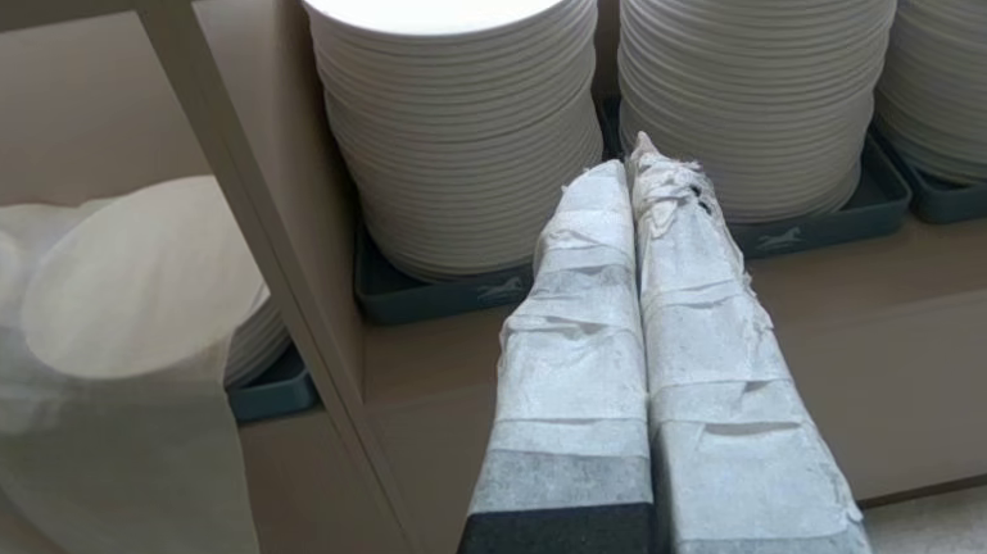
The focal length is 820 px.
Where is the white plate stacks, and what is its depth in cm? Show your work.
Pixel: (765, 57)
Opposite edges: (617, 59), (883, 59)
Size in the image = 883 - 617 = 266 px
Physical size: about 22.9 cm
Distance = focal length * physical size / size in the image = 820 * 22.9 / 266 = 70.6 cm
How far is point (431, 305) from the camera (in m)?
0.764
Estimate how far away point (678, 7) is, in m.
0.655
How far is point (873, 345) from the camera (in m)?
0.789
